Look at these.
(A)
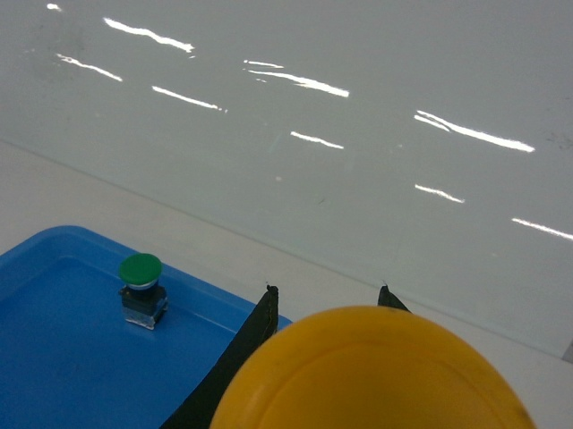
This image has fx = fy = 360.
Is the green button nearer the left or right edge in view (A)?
left
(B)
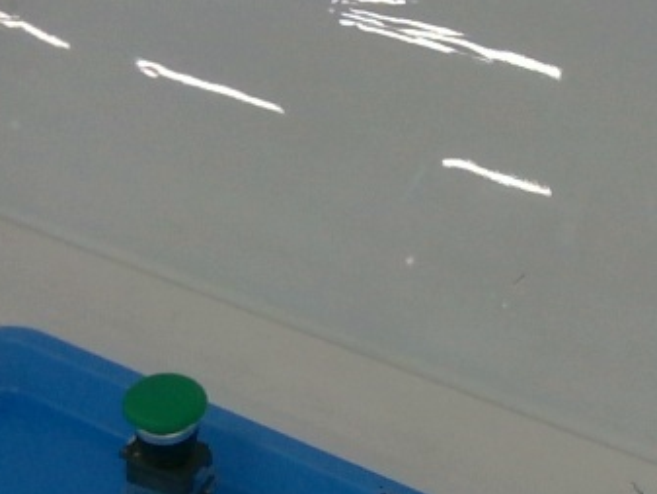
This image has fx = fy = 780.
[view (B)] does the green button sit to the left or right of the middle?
left
